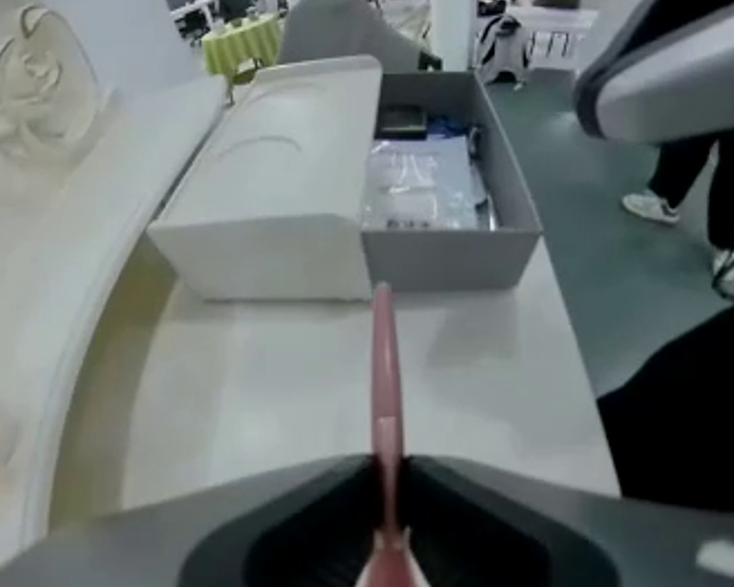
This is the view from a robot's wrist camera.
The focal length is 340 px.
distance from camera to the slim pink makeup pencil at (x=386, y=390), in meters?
roughly 0.121 meters
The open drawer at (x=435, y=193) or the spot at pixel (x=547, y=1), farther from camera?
the spot at pixel (x=547, y=1)
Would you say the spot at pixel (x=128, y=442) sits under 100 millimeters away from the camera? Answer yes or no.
no
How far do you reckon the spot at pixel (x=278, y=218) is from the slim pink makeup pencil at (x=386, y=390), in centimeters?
roughly 11.5 centimeters
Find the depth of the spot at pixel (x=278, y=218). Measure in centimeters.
roughly 18.4 centimeters
